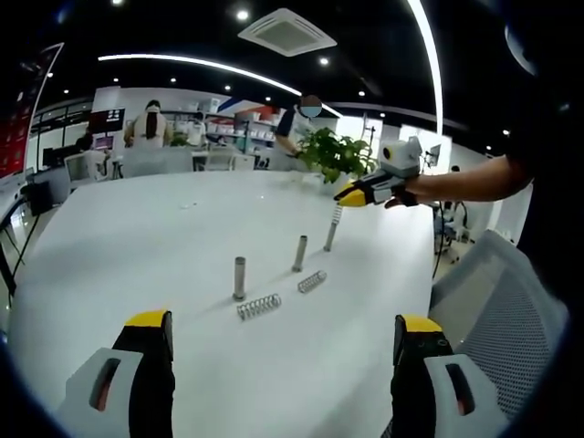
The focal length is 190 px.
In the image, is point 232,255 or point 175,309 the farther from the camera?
point 232,255

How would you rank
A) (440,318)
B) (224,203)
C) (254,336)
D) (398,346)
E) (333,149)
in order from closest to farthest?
(398,346), (254,336), (440,318), (224,203), (333,149)

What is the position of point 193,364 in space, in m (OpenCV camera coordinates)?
(-0.085, 0.124, 0.124)

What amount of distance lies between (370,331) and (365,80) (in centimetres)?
492.3

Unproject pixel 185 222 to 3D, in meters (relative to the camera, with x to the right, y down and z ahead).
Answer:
(-0.231, -0.009, 0.391)

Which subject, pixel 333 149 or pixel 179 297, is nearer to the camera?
pixel 179 297

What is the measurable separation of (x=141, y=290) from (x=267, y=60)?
4.912 meters

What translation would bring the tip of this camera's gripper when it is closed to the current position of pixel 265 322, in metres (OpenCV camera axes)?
(-0.028, 0.048, 0.078)

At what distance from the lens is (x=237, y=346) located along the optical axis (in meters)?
0.157

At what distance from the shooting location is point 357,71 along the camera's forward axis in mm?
2984

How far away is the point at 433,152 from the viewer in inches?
92.93

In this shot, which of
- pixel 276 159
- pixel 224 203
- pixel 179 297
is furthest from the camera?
pixel 276 159

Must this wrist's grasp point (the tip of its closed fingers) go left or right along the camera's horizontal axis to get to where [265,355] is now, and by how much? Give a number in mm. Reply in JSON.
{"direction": "left", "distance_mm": 25}

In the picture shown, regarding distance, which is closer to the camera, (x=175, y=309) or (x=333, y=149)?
(x=175, y=309)

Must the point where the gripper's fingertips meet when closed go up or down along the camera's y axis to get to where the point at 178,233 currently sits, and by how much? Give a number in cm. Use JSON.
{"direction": "up", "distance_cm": 4.5}

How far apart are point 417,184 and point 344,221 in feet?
0.949

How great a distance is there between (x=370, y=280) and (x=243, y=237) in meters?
0.250

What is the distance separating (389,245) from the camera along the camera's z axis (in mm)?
447

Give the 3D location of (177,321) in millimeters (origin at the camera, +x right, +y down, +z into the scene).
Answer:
(-119, 102, 164)

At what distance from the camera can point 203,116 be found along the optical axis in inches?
166.07

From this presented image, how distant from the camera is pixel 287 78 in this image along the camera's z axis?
12.923 ft

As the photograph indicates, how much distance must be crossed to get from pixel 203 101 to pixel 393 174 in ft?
18.303

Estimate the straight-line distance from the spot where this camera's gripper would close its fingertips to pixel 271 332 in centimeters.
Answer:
8.7

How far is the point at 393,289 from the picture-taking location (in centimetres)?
27.5

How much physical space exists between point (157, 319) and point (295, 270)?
23.8 centimetres

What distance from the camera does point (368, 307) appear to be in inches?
9.26

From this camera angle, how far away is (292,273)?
290mm
